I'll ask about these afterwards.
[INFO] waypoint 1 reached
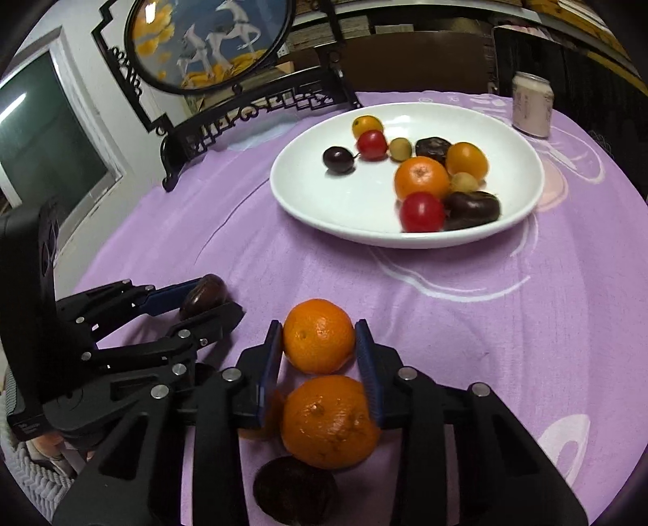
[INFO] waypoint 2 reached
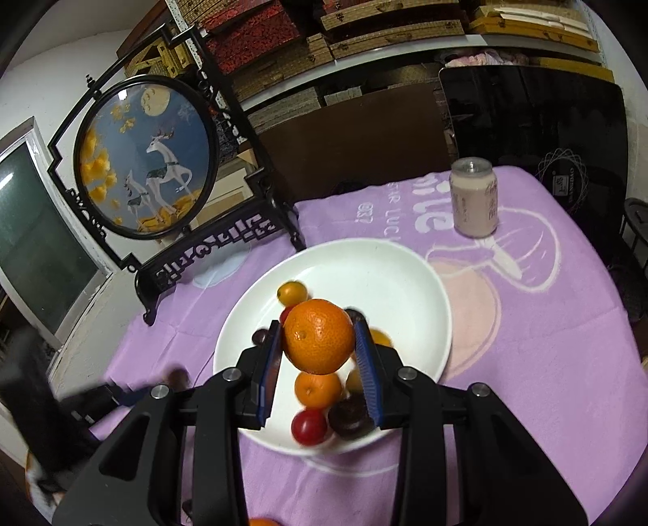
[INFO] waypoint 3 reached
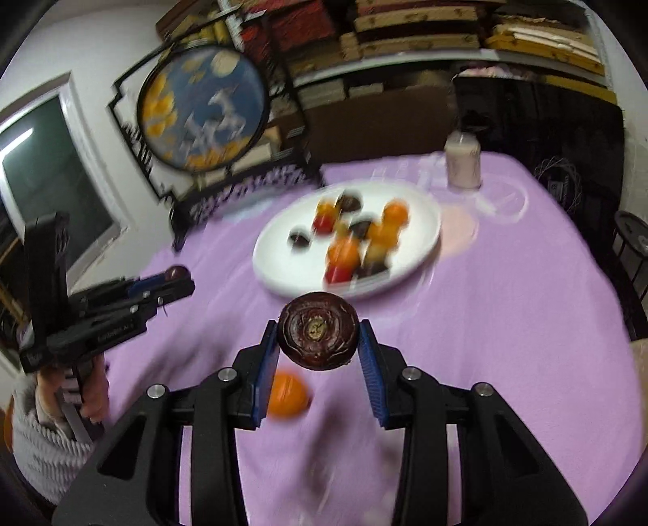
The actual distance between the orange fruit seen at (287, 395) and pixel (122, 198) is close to 1.44 m.
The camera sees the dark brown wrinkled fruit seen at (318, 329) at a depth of 0.11 m.
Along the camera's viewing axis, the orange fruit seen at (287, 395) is 0.17 m out.
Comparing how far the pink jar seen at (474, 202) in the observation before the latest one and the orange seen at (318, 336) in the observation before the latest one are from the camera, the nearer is the orange.
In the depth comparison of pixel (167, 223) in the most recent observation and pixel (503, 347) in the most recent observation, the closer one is pixel (503, 347) in the most recent observation.
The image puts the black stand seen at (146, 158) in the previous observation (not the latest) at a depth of 0.32 m.
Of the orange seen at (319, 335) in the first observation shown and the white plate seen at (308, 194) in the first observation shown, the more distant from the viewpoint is the white plate.
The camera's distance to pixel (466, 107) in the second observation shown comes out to 0.62 m.
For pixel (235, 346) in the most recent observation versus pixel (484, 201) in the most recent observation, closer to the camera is pixel (235, 346) in the most recent observation.
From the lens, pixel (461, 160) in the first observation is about 0.16 m away.
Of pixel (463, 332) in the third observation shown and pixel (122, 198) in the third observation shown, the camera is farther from pixel (122, 198) in the third observation shown.
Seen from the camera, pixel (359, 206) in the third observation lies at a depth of 0.39 m.
